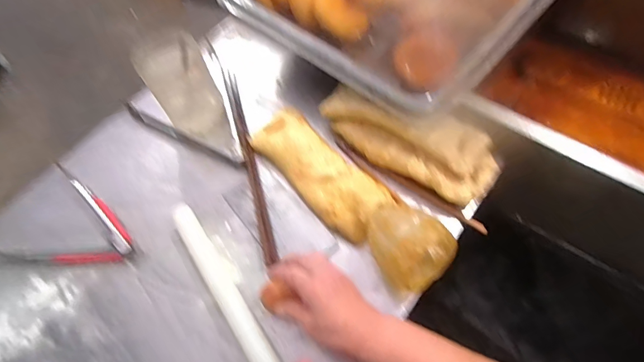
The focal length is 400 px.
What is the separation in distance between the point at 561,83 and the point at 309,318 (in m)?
0.645

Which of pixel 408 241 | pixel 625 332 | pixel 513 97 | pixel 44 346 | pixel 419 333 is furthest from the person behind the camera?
pixel 625 332

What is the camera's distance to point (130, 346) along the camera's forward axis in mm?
536

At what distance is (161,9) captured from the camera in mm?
2091

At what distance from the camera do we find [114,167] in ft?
2.194

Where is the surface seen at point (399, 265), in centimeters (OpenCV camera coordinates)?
(9.0, 9.7, 46.8)

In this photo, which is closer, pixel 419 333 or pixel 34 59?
pixel 419 333

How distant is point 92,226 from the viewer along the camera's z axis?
2.013 feet

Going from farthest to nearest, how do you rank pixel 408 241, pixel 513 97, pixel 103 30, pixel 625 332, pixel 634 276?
pixel 103 30 > pixel 625 332 > pixel 513 97 > pixel 634 276 > pixel 408 241

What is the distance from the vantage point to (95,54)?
6.333ft

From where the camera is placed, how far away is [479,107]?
0.564 meters

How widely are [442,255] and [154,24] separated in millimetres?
2058

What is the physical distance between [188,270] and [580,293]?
0.946 metres

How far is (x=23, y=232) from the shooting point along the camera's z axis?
598 millimetres

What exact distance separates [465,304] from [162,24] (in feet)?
6.336

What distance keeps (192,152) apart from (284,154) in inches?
6.49

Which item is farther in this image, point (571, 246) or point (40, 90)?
point (40, 90)

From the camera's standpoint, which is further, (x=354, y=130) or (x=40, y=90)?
(x=40, y=90)

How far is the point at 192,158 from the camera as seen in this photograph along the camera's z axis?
0.657m

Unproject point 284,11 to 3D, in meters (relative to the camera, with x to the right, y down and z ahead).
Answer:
(-0.058, -0.265, 0.631)

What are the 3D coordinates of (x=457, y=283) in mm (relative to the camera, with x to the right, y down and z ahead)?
(376, 282, 1121)

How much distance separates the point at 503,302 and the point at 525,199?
533mm

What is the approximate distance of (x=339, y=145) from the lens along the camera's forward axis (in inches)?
25.16
